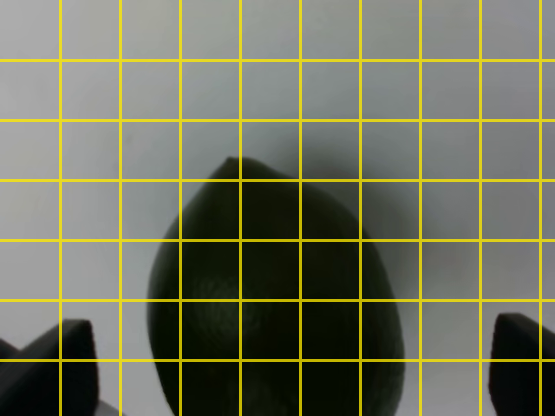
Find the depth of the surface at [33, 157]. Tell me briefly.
0.168 meters or so.
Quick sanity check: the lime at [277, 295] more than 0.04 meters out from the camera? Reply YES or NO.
YES.
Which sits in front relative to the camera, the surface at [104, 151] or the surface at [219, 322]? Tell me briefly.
It's the surface at [219, 322].
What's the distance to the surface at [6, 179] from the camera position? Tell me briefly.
Estimated at 0.172 meters.
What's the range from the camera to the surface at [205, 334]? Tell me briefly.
About 0.105 meters from the camera.
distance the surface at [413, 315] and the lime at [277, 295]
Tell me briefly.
Just about 0.091 meters.
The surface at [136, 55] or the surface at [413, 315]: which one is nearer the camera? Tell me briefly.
That's the surface at [136, 55].
